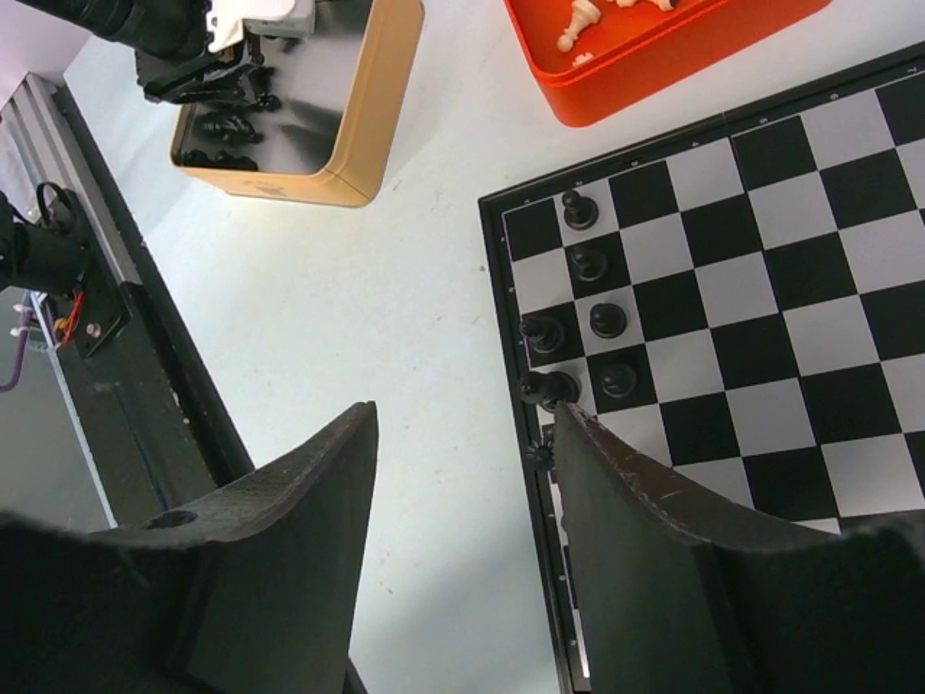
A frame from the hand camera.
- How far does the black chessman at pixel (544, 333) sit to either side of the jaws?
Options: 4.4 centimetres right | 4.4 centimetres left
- 4.4 centimetres right
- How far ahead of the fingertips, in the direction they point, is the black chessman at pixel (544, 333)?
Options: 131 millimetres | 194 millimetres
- 131 millimetres
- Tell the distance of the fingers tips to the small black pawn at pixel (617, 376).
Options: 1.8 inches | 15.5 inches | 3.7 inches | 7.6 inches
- 7.6 inches
